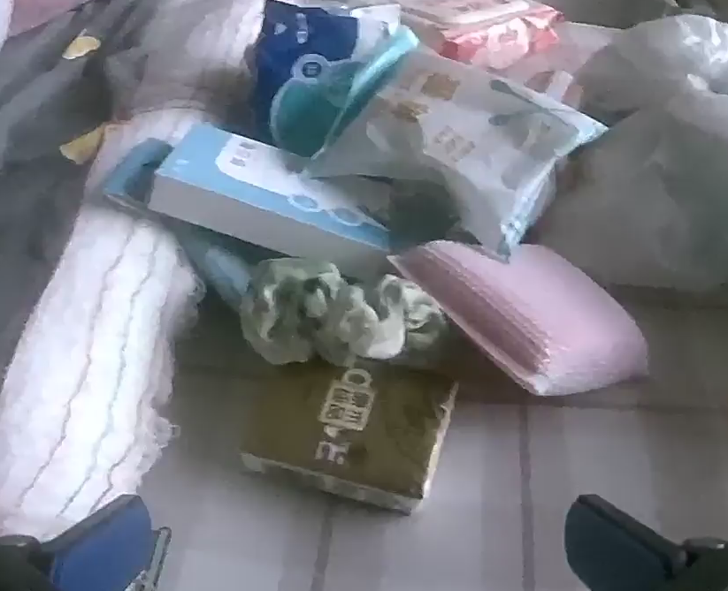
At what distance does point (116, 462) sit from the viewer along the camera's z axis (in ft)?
0.72

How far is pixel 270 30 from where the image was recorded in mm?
366

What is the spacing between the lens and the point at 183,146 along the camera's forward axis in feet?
1.00

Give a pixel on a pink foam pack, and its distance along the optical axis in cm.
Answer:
(529, 311), 24.8 cm

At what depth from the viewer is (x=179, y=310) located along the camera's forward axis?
281 millimetres

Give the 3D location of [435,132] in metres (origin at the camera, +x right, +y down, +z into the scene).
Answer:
(0.034, -0.077, 0.307)

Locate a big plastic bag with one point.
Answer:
[706,170]

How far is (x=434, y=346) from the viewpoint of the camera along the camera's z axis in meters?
0.26

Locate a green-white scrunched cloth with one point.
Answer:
[342,311]

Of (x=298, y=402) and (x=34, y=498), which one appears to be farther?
(x=298, y=402)

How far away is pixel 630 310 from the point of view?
332 mm

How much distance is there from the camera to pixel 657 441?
273mm

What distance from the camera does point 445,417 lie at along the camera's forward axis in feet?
0.82

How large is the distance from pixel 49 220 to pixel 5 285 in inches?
1.78

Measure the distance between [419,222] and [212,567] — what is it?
0.628 feet

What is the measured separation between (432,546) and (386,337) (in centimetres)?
8.3

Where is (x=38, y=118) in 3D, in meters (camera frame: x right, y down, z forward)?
(-0.227, -0.128, 0.413)

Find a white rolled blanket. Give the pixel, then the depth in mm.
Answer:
[86, 364], 234 mm

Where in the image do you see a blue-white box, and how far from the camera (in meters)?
(263, 196), 0.293 meters

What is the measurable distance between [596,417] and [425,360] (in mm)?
89

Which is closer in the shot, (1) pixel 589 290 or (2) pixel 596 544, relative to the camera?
(2) pixel 596 544

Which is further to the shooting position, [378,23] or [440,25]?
[440,25]

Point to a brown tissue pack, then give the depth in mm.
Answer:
[352,430], 245 mm
